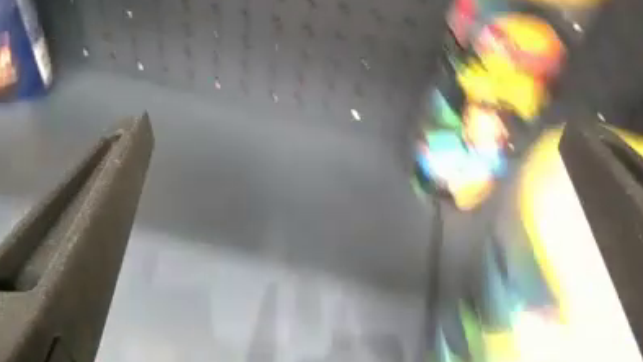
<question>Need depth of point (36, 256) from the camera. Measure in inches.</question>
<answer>3.3</answer>
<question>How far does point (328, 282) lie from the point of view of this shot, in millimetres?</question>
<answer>392</answer>
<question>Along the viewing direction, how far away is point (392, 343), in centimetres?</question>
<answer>36.8</answer>
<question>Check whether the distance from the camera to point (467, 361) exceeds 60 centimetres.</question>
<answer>No</answer>
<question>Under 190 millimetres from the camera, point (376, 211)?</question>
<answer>No</answer>
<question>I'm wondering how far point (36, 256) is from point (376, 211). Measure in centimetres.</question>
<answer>36.6</answer>
